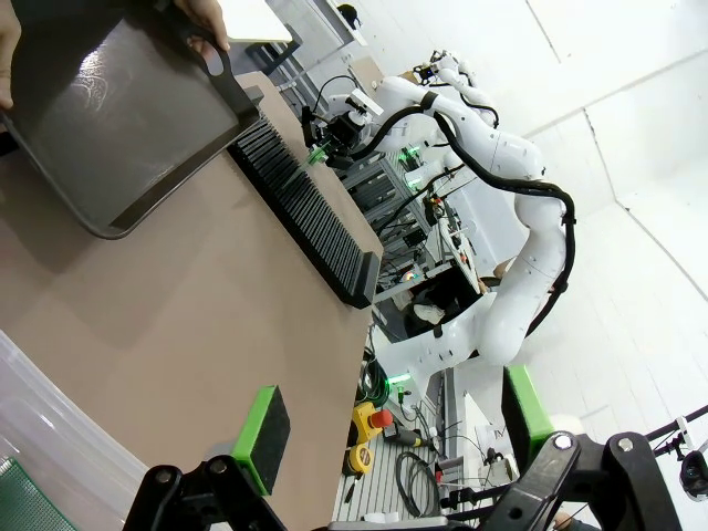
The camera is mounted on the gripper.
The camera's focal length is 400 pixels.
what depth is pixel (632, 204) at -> 374.5cm
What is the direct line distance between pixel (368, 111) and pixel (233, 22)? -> 50.1cm
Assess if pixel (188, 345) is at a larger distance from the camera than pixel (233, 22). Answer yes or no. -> No
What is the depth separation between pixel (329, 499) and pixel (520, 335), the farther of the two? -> 39.2cm
